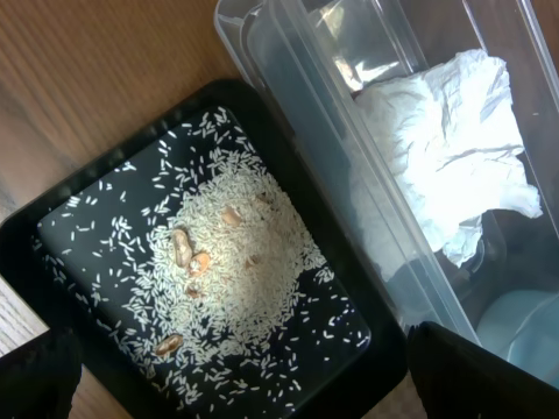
Input: Tell me the horizontal and vertical moves to align the end effector with the black tray located at (363,378).
Output: Slide 4.2 in right and 7.9 in down.
Input: Teleop check — nudging the hand 2.6 in forward, would it still be short of the black tray located at (363,378)?
Output: Yep
